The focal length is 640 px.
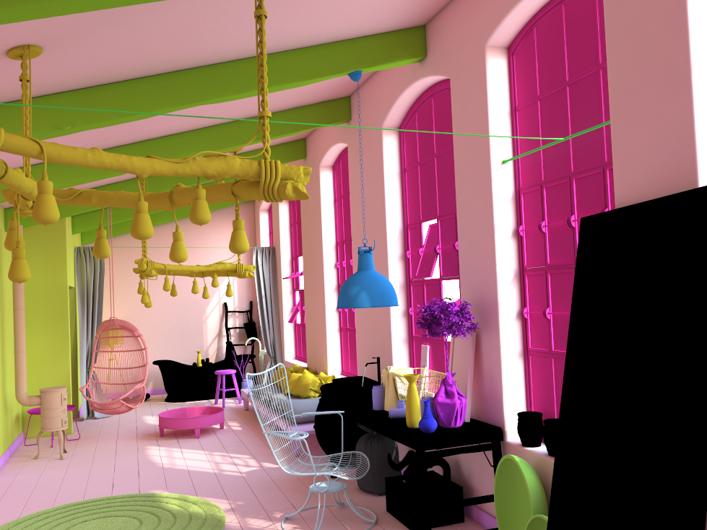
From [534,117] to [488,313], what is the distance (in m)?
1.44

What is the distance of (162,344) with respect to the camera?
41.5 feet

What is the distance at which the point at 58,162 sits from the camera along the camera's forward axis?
263 cm

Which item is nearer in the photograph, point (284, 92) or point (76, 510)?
point (76, 510)

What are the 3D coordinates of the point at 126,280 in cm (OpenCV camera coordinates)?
(-442, 30, 1249)

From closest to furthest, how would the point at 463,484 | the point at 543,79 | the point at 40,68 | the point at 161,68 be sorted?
the point at 40,68, the point at 543,79, the point at 161,68, the point at 463,484

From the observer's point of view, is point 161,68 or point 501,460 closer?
point 501,460

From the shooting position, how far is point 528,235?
15.1ft

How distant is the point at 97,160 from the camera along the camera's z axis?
8.87 feet

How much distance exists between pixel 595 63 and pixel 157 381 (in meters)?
10.8

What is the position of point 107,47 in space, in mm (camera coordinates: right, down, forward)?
(-1557, -1377, 4070)

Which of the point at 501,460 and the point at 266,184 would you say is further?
the point at 501,460

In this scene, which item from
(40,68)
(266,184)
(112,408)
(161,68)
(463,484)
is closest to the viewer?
(266,184)

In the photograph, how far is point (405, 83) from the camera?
19.8 ft

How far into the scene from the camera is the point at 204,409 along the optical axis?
9221 millimetres

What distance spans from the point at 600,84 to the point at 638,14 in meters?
0.61

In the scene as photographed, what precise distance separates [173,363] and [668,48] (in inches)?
421

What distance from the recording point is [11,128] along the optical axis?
4.50 metres

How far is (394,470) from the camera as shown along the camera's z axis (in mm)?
5478

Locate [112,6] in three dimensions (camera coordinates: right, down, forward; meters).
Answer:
(-1.10, -1.18, 2.95)

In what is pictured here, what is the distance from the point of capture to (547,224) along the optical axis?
4.40 metres

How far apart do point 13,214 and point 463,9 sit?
3.52 metres

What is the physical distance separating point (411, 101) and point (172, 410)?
5.55 meters
